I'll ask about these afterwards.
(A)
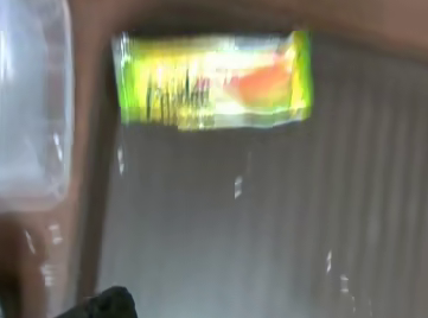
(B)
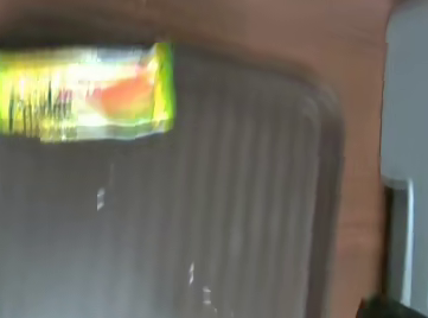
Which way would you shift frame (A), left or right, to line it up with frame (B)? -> left
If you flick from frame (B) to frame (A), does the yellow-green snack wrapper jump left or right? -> right
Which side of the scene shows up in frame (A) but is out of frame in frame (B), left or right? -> left
